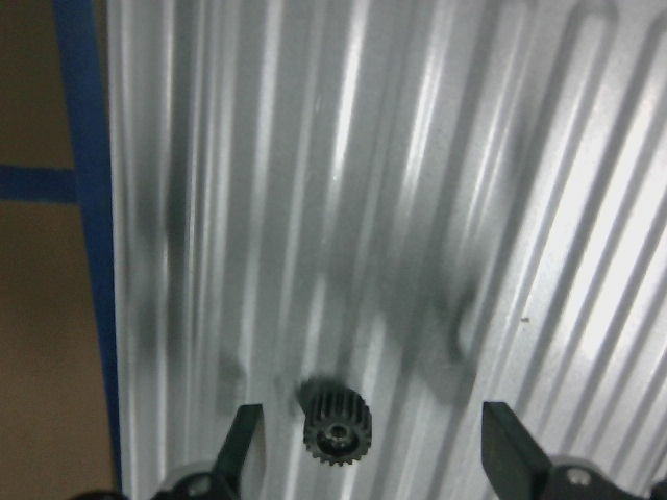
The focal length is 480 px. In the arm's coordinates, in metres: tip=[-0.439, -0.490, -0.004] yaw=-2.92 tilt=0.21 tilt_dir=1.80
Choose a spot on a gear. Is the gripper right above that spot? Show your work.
Gear: at (337, 427)
Where the gripper would land: (371, 424)
Error right in the picture ≈ -0.010 m
Error up in the picture ≈ 0.004 m
Picture right, in the arm's axes = (cos(yaw), sin(yaw)) = (cos(-2.92), sin(-2.92)) = (-0.976, -0.220)
Picture up, in the arm's axes = (-sin(yaw), cos(yaw)) = (0.220, -0.976)
Move = error right × picture right + error up × picture up = -0.010 × (-0.976, -0.220) + 0.004 × (0.220, -0.976) = (0.011, -0.002) m
Goal = tip + move = (-0.439, -0.490) + (0.011, -0.002) = (-0.428, -0.492) m
Distance to move = √(0.011² + (-0.002)²) = 0.011 m
Lined up (within 0.02 m)? 0.011 < 0.02, so yes
